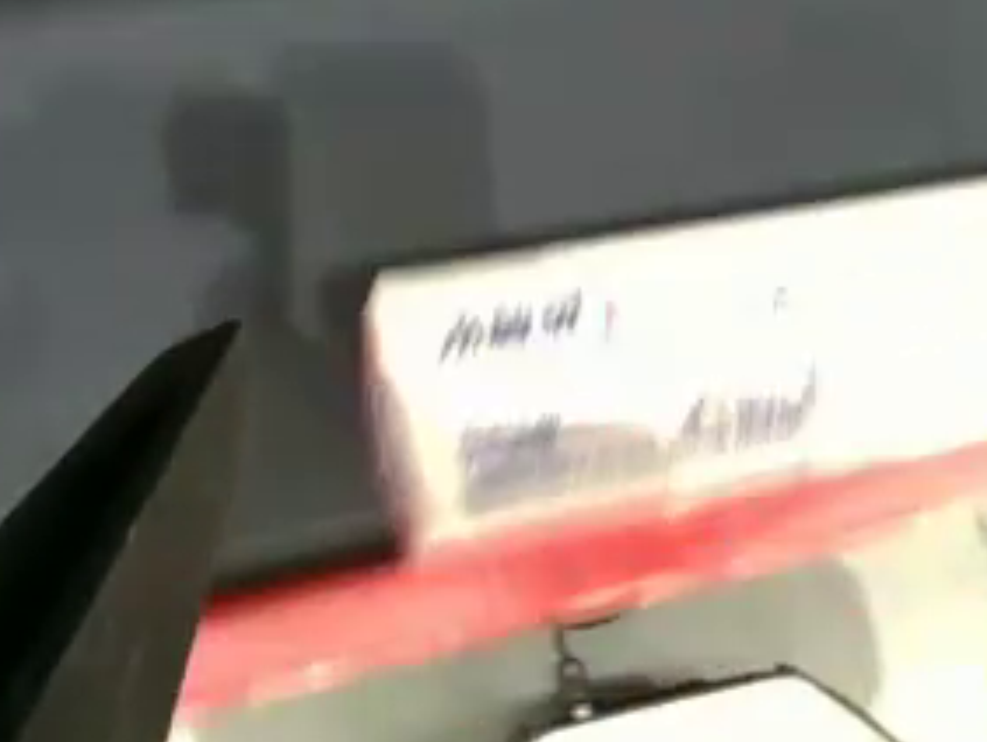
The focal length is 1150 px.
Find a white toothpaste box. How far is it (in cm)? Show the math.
Location: (663, 365)
Opposite edges: (836, 203), (879, 459)
Size in pixels = √((879 − 836)² + (459 − 203)²) = 260 px
Physical size ≈ 4.8 cm
Distance from the camera = focal length × physical size / size in pixels = 1150 × 4.8 / 260 = 21.2 cm
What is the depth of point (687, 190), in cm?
26.9
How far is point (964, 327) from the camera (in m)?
0.21
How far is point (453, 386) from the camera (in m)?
0.19
